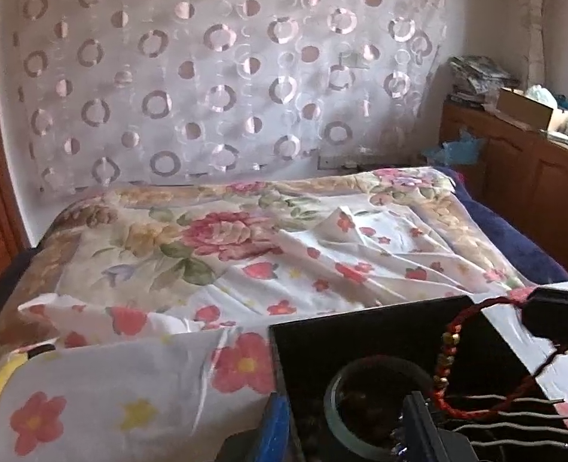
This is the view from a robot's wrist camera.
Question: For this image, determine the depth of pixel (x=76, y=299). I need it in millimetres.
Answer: 682 millimetres

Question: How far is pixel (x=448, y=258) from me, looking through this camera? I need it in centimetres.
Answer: 77.7 centimetres

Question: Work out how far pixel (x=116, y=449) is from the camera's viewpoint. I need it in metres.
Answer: 0.181 metres

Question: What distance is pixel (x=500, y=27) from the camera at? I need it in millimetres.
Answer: 1767 millimetres

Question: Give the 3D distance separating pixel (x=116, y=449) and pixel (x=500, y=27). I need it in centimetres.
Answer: 256.3 centimetres

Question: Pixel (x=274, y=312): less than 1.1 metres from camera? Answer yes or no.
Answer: yes

